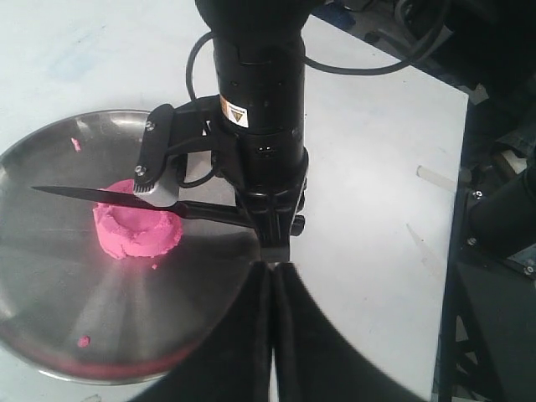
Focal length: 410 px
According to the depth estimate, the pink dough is 13.7 inches from the camera.
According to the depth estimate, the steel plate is 12.9 inches from the camera.
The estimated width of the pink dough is 1.6 inches.
